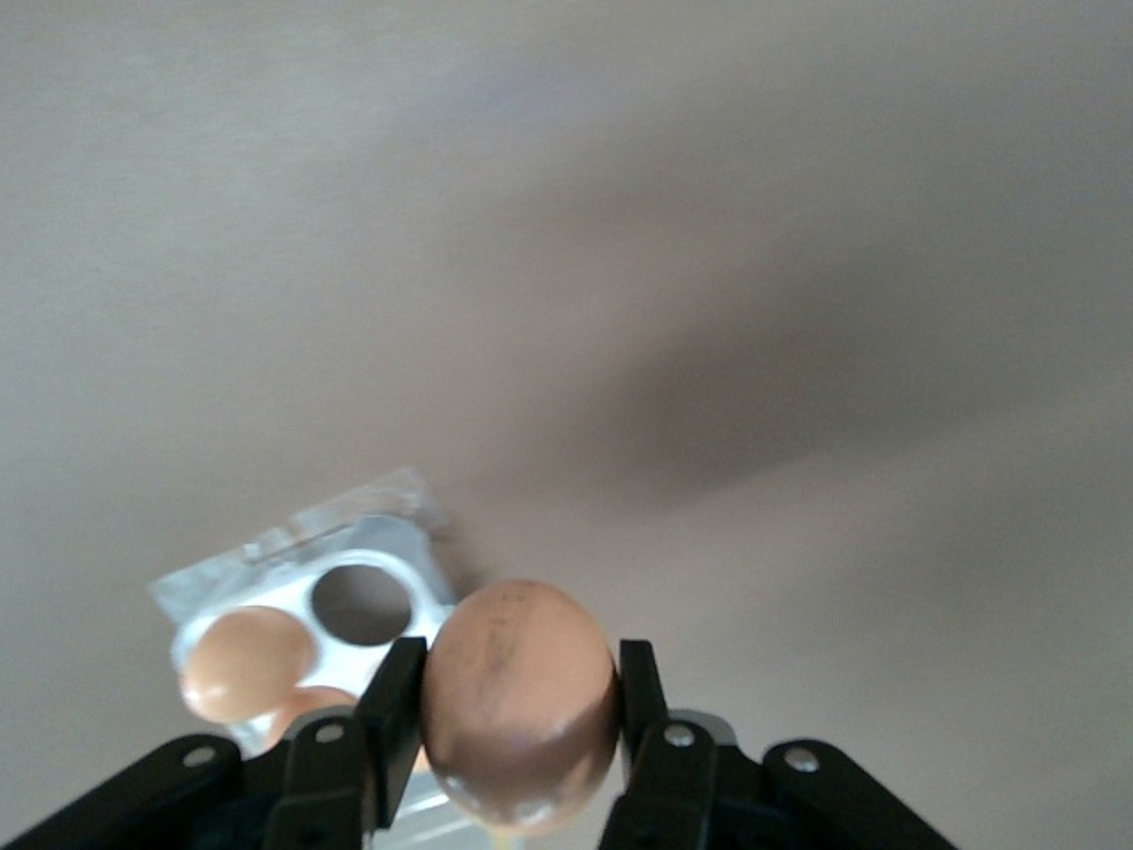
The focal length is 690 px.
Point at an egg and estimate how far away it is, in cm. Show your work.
Location: (245, 664)
Opposite edges: (204, 633), (286, 697)
Span in the image = √((286 - 204)² + (697 - 633)²) = 104 px
Real span ≈ 3.9 cm
Depth = focal length × real span / span in the image = 690 × 3.9 / 104 = 25.9 cm
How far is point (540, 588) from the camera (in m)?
0.15
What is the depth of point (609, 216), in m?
0.24
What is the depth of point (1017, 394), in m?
0.27
